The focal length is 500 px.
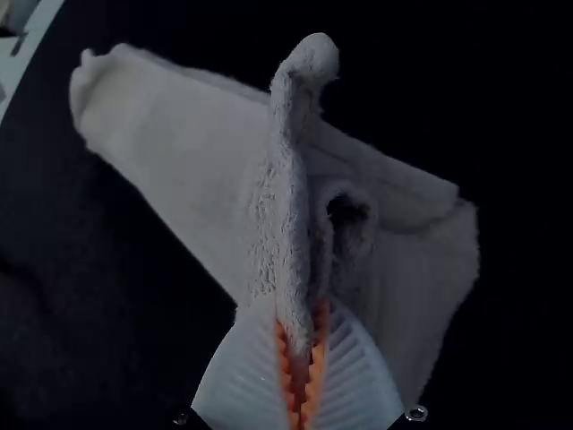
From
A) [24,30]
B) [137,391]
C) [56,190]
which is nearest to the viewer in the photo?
[137,391]

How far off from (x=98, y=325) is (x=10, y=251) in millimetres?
185

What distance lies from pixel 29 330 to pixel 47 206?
0.379ft

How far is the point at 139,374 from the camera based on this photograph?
291mm

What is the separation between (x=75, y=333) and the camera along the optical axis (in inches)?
13.33

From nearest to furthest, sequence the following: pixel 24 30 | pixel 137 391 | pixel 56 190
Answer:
pixel 137 391 < pixel 56 190 < pixel 24 30

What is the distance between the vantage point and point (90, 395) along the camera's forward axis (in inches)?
12.37

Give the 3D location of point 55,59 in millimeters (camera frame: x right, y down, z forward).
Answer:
(-280, -194, 487)

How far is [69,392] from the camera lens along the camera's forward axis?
329 mm

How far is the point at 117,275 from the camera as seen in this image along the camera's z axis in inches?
12.80

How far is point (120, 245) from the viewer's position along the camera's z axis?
33.1 centimetres

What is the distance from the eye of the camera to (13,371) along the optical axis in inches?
15.04

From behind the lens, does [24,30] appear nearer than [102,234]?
No

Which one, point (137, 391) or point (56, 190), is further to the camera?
point (56, 190)

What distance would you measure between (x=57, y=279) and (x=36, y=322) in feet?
0.167

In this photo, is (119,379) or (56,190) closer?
(119,379)

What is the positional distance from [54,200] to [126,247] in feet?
0.418

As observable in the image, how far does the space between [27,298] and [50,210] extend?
8.5cm

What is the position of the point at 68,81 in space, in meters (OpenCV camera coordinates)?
(-0.232, -0.147, 0.443)

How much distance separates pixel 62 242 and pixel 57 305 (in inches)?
2.10

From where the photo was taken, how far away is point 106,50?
0.416m

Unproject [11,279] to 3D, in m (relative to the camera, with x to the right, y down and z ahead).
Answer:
(-0.281, 0.055, 0.414)

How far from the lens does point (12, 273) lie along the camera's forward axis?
1.357 feet
